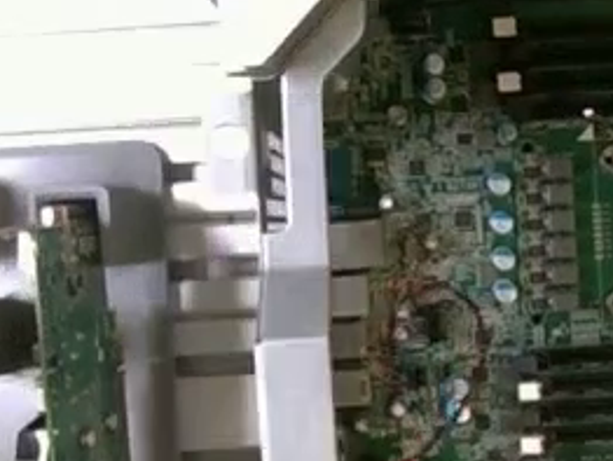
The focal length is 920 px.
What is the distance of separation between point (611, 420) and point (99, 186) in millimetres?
214

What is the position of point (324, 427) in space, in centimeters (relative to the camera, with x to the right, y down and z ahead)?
(0.4, 4.5, 20.9)

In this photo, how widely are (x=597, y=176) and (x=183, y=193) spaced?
0.543ft

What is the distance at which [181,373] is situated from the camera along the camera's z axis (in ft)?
1.25

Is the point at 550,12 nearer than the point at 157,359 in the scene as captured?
Yes

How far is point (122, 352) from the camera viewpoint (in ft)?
1.20

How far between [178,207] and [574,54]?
16.8 cm

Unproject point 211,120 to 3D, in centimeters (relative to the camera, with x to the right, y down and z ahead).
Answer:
(-3.7, -4.4, 38.0)

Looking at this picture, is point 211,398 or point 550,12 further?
point 211,398

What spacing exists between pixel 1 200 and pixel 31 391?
78mm

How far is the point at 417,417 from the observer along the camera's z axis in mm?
358

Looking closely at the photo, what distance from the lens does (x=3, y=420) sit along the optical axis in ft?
1.24

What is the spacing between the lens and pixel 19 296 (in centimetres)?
38.1

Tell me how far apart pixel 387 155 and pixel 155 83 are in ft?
0.33

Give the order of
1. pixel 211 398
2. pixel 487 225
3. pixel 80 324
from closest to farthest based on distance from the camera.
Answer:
pixel 80 324, pixel 487 225, pixel 211 398

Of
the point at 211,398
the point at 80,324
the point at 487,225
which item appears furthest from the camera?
the point at 211,398

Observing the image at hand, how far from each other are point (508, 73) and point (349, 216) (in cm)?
8.0

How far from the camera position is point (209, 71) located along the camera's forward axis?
1.249 feet

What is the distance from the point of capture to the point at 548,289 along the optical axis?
0.35 metres

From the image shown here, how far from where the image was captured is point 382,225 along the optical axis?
1.099 feet

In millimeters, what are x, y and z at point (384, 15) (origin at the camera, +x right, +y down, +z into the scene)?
(31, -83, 360)

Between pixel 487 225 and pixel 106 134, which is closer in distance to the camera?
pixel 487 225

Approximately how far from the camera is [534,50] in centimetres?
34.5
